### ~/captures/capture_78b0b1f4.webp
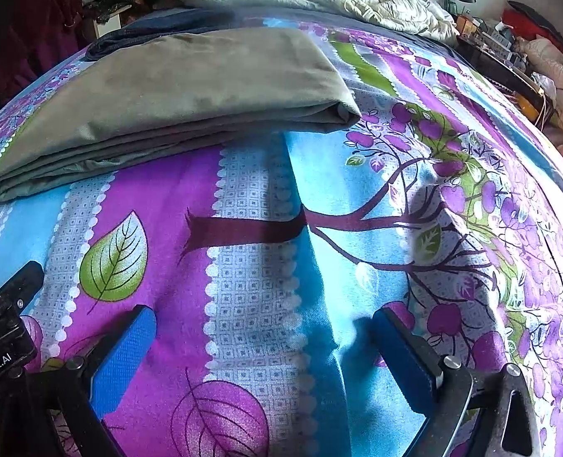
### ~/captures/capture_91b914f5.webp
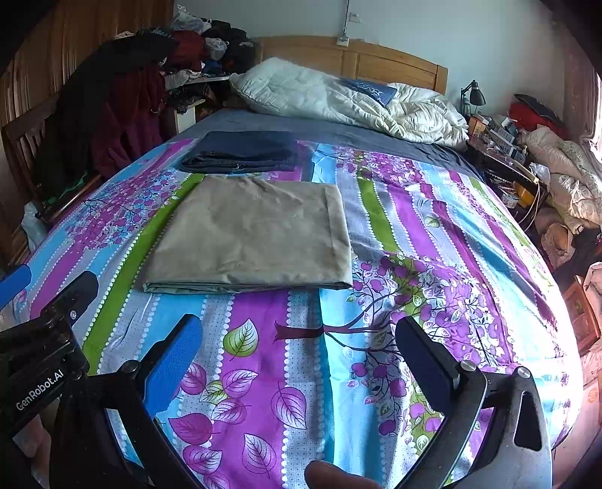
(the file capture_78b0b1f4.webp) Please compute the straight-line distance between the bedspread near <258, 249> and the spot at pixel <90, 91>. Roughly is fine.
10 inches
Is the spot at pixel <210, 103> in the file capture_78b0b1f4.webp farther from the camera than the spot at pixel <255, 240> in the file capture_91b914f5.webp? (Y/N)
N
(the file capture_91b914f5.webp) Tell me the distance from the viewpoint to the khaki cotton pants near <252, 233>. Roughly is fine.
14 inches
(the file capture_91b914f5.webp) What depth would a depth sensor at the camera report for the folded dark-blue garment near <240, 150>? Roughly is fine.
23 inches
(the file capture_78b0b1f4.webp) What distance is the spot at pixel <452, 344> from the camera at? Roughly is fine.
4 inches
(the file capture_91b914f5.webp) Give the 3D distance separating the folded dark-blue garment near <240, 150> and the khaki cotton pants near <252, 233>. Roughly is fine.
14 inches
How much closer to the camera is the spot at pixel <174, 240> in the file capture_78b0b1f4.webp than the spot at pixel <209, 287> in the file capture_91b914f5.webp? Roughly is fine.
7 inches
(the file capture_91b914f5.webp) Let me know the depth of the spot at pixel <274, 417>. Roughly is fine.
8 inches
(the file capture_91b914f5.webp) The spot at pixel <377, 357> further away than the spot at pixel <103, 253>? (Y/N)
N
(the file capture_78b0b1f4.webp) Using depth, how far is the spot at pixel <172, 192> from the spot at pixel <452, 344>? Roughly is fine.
7 inches
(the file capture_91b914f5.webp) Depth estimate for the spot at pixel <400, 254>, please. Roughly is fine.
14 inches
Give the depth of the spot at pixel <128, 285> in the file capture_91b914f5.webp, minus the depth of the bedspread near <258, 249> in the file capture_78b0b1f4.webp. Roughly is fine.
7 inches
